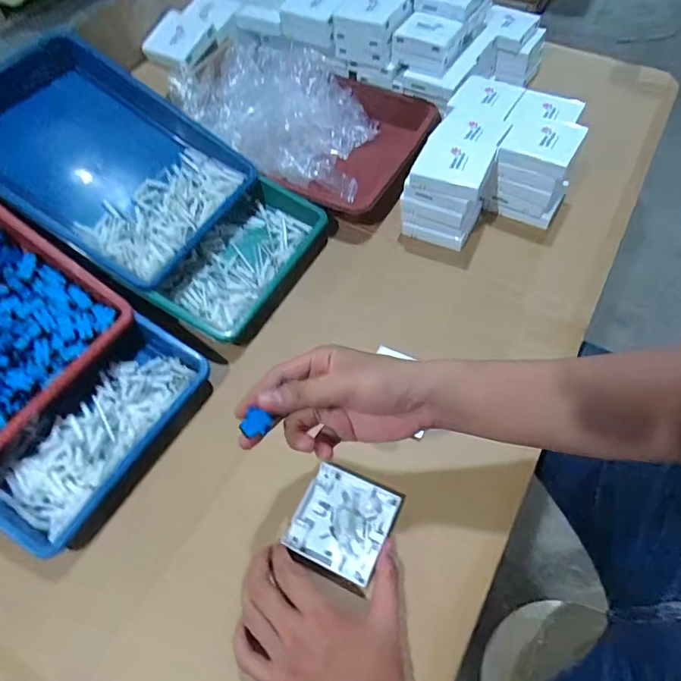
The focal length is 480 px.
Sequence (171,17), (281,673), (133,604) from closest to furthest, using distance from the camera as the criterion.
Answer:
(281,673)
(133,604)
(171,17)

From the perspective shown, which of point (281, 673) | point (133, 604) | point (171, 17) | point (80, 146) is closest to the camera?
point (281, 673)

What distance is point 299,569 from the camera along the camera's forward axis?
43.3 centimetres

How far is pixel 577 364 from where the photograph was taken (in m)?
0.379

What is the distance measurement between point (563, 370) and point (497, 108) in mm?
455

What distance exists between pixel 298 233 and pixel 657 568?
1.768 feet

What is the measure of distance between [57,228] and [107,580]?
380mm

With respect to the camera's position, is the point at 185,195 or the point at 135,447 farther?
the point at 185,195

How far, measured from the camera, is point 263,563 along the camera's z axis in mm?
423

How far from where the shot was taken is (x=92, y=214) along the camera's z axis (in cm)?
57.7

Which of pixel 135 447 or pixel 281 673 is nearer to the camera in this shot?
pixel 281 673

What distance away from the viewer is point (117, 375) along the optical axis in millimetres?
539

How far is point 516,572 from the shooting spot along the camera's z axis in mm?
1100

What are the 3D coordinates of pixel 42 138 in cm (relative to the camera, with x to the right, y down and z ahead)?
(-36.5, -24.7, 58.3)

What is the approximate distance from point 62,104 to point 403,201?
44.7cm

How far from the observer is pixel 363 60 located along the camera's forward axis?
71.5 centimetres

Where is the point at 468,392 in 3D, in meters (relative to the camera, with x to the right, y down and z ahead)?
(0.099, 0.040, 0.370)

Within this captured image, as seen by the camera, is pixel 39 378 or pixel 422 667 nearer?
pixel 422 667

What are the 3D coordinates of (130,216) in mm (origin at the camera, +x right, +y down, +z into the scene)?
(-259, -152, 586)

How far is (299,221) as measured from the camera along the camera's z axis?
0.660 metres

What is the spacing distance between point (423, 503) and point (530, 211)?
41.5 cm

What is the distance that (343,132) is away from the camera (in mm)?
737

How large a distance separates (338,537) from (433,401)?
0.174 meters
